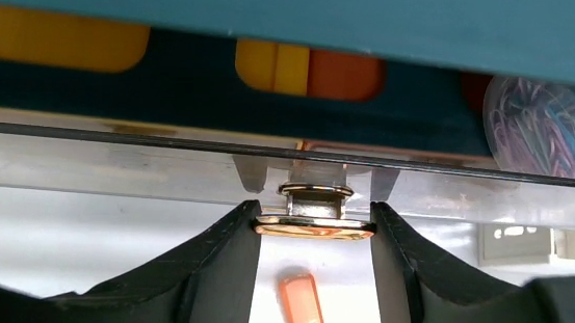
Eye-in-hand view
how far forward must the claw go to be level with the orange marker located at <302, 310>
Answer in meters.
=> Along the gripper's pointing direction, the orange marker located at <302, 310> lies ahead of the fingertips by 0.024 m.
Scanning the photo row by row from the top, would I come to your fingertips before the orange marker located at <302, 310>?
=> Yes.
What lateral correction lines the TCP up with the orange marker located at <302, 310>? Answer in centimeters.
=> Measured left/right from the fingertips, the orange marker located at <302, 310> sits 1.4 cm to the left.
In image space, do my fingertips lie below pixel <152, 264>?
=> No.
